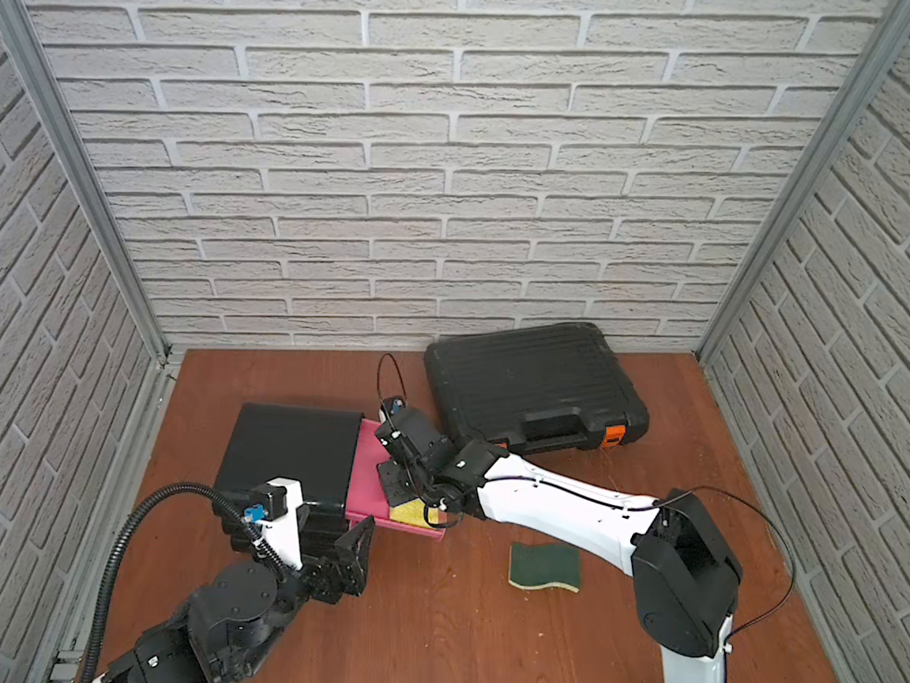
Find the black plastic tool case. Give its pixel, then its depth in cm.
(548, 386), 107.6 cm
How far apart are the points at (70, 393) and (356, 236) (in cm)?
56.1
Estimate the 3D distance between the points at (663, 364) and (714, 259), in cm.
23.0
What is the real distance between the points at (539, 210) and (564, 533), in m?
0.675
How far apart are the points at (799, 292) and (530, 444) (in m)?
0.528
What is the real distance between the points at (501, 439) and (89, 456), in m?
0.726
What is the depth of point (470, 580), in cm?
91.4
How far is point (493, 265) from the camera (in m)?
1.120
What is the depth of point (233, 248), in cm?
107.5
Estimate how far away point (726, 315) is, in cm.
116.2
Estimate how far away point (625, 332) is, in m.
1.239
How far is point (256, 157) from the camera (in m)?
0.949
